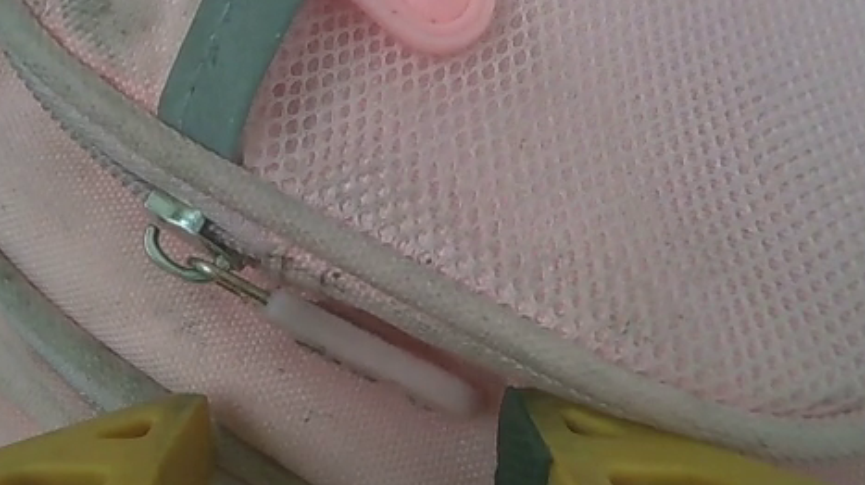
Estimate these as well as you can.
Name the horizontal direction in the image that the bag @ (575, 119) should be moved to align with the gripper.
Left.
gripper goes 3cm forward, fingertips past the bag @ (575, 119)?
Yes.
